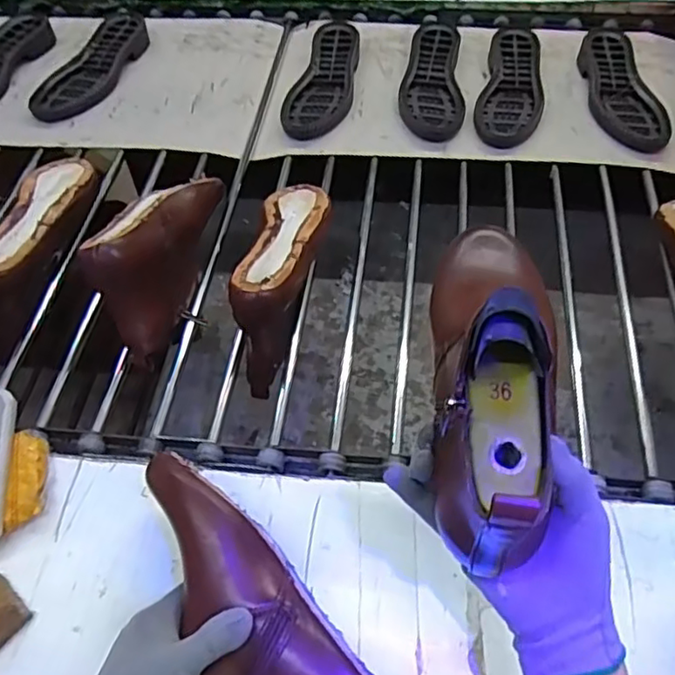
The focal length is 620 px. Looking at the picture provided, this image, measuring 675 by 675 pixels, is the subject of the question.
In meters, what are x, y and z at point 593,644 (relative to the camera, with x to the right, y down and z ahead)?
(0.143, 0.172, 0.347)

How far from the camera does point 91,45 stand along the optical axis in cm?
98.4

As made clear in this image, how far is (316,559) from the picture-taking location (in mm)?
492

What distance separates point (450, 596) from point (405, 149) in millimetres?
591

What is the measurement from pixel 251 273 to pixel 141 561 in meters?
0.280

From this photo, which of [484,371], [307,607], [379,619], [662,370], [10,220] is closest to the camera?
[484,371]

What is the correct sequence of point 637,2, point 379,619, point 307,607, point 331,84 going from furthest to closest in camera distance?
point 637,2
point 331,84
point 379,619
point 307,607

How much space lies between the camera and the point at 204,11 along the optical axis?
1.062 metres

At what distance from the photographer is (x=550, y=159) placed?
2.724ft

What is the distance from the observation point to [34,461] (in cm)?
52.7

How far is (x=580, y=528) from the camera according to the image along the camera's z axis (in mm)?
351

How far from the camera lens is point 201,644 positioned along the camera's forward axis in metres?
0.387

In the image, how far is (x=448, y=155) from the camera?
83.9cm

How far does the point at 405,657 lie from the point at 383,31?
3.034 feet

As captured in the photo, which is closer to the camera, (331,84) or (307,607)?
(307,607)

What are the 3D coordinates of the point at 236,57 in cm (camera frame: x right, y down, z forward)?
(-16.0, -44.4, 98.6)

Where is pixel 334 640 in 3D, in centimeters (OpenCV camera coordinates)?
(-0.2, 19.8, 40.5)

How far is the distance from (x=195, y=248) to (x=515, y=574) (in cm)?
49.9

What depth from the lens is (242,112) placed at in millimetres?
914

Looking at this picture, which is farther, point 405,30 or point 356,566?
point 405,30

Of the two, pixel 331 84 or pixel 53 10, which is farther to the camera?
pixel 53 10

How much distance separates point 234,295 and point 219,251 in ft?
0.535

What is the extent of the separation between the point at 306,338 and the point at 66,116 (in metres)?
0.482
